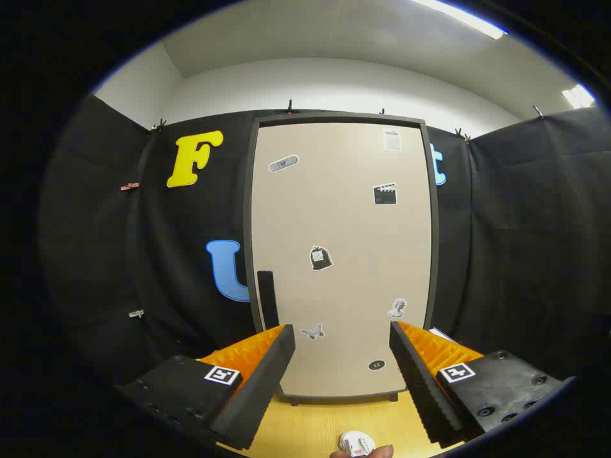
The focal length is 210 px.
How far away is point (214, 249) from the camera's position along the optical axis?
0.849 metres

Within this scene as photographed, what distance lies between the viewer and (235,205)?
872mm

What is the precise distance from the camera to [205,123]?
88.0 cm

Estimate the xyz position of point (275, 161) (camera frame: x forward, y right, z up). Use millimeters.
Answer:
(363, -59, 141)

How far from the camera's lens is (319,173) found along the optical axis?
0.355 meters

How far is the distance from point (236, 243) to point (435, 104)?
150.5cm

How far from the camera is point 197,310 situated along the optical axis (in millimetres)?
822

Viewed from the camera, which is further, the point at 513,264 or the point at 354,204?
the point at 513,264

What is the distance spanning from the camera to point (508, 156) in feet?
1.814

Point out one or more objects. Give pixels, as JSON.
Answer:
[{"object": "dark handle", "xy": [267, 298]}, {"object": "shoe cabinet", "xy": [340, 254]}, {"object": "wooden floor", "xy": [312, 426]}]

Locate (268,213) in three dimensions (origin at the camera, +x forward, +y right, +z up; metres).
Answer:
(0.357, -0.065, 0.031)

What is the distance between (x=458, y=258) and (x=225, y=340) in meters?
1.273

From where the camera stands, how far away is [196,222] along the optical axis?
85.1 centimetres

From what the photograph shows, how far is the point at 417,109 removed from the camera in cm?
94.1

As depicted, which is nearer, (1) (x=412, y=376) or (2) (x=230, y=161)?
(1) (x=412, y=376)

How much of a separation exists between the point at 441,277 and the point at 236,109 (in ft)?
4.963

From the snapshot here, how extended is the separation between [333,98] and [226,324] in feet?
4.719

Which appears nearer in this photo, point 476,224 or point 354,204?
point 354,204
